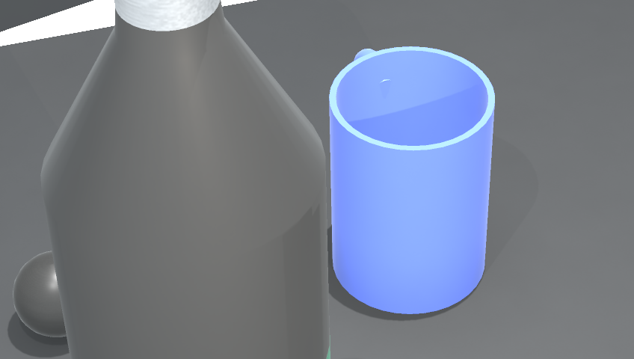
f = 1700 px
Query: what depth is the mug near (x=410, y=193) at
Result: 0.746m
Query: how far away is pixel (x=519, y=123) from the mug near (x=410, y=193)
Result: 0.171m
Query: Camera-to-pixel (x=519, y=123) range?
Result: 0.899m
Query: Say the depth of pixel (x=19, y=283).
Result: 0.772m
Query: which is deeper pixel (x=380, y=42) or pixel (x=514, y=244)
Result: pixel (x=380, y=42)
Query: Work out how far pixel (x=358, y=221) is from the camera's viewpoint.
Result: 0.770m
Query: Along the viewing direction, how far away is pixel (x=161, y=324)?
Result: 0.509m
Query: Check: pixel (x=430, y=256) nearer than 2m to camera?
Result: yes
